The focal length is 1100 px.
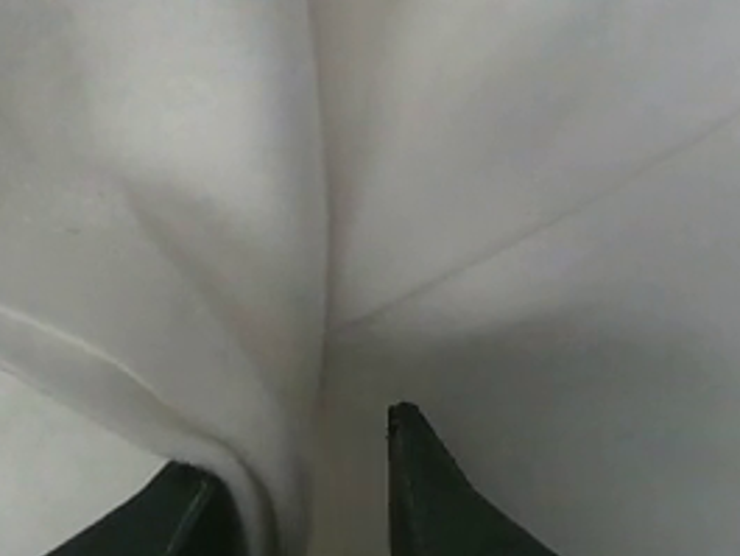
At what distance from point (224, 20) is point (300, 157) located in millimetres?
20

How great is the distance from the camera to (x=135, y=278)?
0.141 metres

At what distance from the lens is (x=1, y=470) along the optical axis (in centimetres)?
17.2

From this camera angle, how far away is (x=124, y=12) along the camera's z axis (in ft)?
0.435

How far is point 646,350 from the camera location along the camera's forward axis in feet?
0.488

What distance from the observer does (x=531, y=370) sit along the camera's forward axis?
0.155 meters

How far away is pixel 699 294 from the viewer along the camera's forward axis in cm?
14.5

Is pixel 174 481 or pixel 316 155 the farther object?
pixel 316 155

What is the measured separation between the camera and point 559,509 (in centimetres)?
15.6

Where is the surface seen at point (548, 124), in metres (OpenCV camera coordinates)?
(0.024, -0.020, 0.146)

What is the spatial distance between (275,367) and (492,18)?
54mm

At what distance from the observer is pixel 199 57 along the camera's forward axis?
0.134m

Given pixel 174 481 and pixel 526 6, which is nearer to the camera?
pixel 174 481

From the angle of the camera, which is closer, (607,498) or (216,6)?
(216,6)

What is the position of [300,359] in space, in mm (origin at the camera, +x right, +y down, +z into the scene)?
(-10, 11, 151)

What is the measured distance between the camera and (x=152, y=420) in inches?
5.65

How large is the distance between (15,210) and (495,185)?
2.50 inches

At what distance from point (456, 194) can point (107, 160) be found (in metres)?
0.047

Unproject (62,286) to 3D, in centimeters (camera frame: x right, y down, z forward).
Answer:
(-3.9, 0.1, 14.0)

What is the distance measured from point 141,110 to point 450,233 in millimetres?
46
